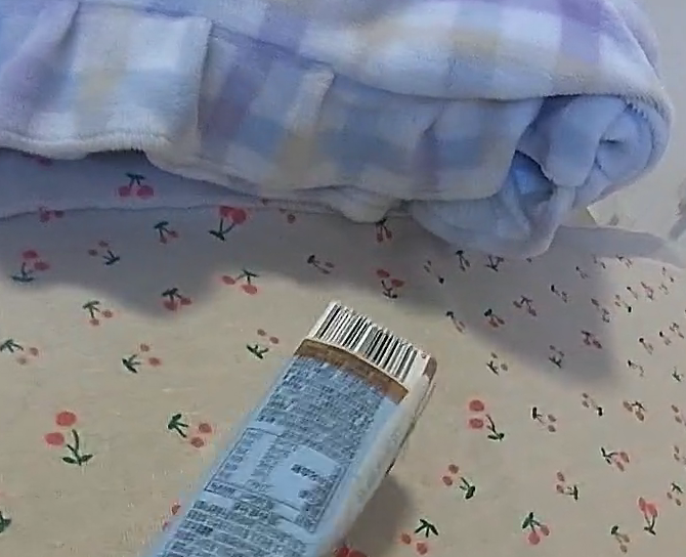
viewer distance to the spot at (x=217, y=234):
26.4 centimetres
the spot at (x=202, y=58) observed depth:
20.0 centimetres
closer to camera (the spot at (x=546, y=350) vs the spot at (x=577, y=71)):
the spot at (x=577, y=71)
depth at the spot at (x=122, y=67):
19.3 centimetres
